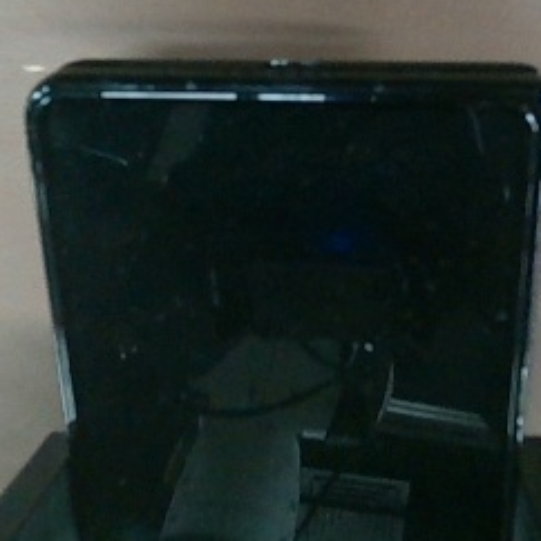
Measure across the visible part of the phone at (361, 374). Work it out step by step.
Physical size ~ 7.2 cm
Edges: (61, 374), (524, 374)
Apparent size = 524 - 61 = 463 px
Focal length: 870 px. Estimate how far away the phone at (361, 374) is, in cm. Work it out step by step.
Depth = focal length * physical size / apparent size = 870 * 7.2 / 463 = 13.5 cm
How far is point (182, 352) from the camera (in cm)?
13.2
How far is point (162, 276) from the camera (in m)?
0.128
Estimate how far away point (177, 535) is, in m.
0.143
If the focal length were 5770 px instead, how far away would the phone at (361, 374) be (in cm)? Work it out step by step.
Depth = focal length * physical size / apparent size = 5770 * 7.2 / 463 = 89.7 cm
